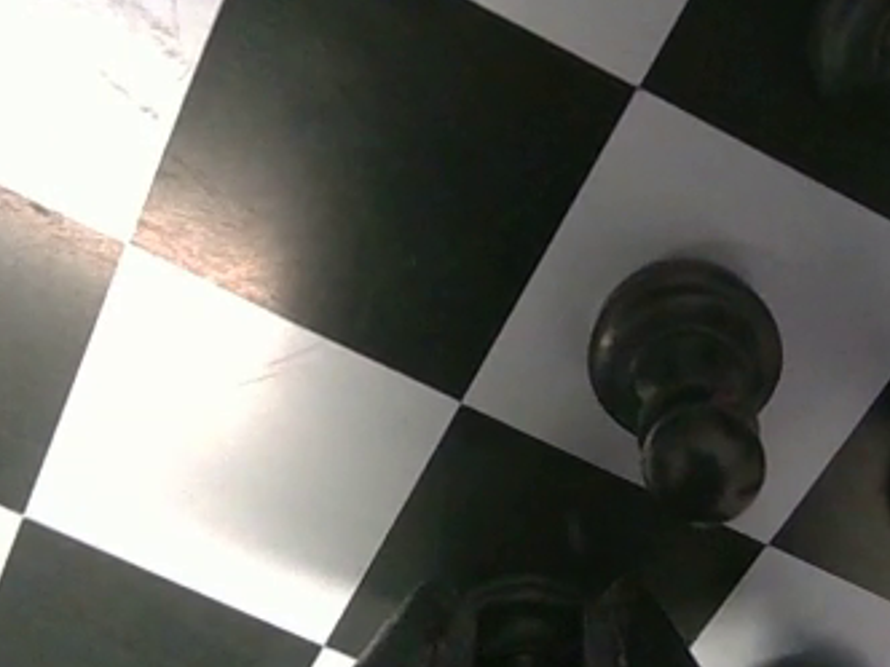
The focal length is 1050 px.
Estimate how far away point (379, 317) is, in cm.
9.0
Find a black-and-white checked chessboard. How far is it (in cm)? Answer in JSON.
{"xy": [213, 36], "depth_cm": 8.2}
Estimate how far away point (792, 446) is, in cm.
9.3
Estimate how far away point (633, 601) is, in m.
0.087
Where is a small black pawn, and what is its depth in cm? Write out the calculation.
Pixel: (682, 362)
Endpoints: (591, 374), (765, 401)
Span in pixels = sqrt((765 - 591)**2 + (401 - 374)**2) = 176 px
Real span ~ 1.4 cm
Distance from the camera = focal length * real span / span in pixels = 1050 * 1.4 / 176 = 8.4 cm
